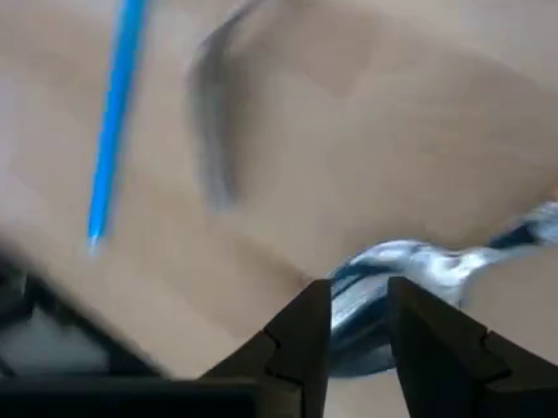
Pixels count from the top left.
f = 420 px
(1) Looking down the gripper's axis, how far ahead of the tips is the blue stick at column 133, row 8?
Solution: That'd be 8.5 cm.
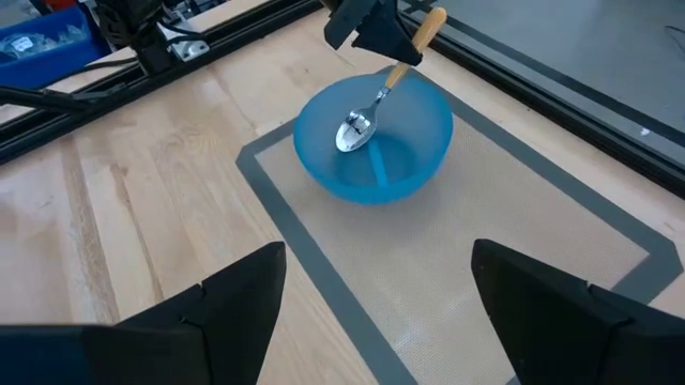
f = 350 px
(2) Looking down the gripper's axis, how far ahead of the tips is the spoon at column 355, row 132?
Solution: That'd be 33.8 cm.
